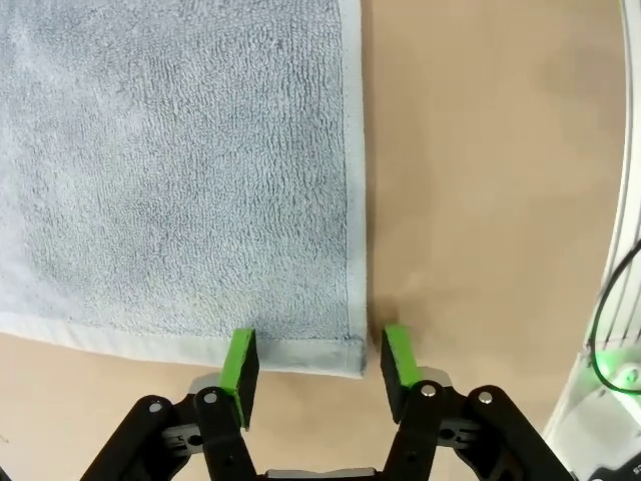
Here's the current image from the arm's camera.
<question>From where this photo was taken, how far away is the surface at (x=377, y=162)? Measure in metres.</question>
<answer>About 0.128 metres.</answer>
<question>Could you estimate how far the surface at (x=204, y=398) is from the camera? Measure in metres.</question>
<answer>About 0.100 metres.</answer>
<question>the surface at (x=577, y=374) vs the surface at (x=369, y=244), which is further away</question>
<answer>The surface at (x=577, y=374).</answer>
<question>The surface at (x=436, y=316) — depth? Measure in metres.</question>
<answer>About 0.148 metres.</answer>
